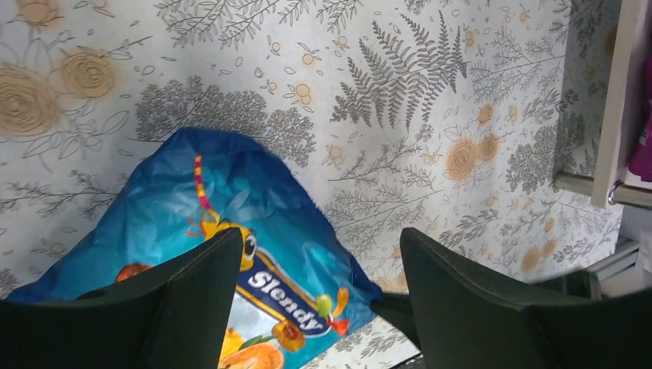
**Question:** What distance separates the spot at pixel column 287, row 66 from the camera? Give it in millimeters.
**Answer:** 252 millimetres

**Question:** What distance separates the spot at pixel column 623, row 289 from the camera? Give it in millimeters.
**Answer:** 620 millimetres

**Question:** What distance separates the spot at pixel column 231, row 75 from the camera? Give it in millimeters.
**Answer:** 236 millimetres

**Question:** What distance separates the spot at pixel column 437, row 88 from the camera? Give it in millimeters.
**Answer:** 318 millimetres

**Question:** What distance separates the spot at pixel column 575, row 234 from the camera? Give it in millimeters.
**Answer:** 499 millimetres

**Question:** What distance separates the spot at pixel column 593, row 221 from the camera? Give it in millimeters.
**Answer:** 513 millimetres

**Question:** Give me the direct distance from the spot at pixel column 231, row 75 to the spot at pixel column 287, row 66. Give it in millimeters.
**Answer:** 44 millimetres

